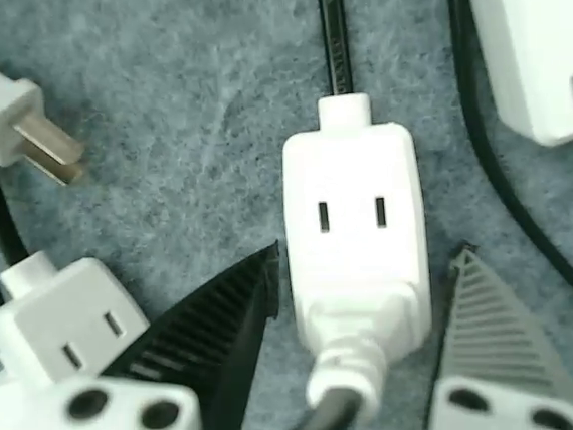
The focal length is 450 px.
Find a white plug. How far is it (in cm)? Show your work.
Pixel: (354, 221)
Edges: (289, 262), (426, 250)
Size in the image = √((426 - 289)² + (262 - 250)²) = 138 px
Actual size ≈ 2.9 cm
Depth = focal length · actual size / size in the image = 450 · 2.9 / 138 = 9.5 cm
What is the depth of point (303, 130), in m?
0.111
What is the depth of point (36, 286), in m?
0.110
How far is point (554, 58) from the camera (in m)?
0.082
